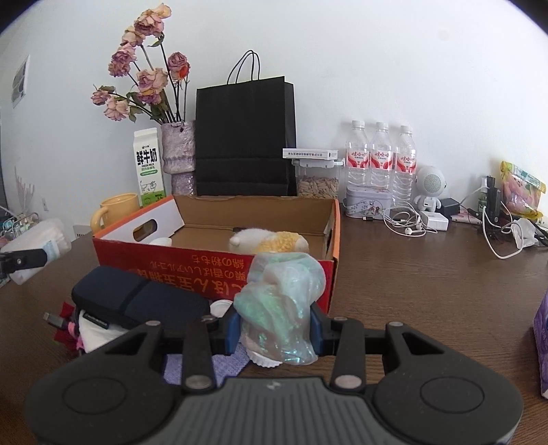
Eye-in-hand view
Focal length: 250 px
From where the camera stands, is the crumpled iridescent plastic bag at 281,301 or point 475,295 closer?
I'd say the crumpled iridescent plastic bag at 281,301.
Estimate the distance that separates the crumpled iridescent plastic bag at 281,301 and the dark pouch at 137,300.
They're about 15.2 centimeters apart.
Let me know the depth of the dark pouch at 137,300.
Roughly 20.0 centimeters.
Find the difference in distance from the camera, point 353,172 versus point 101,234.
The gap is 28.2 centimeters.
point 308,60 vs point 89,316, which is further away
Farther: point 308,60
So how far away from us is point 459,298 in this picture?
Roughly 26.7 centimeters.
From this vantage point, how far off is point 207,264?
I'd estimate 25.6 centimeters.
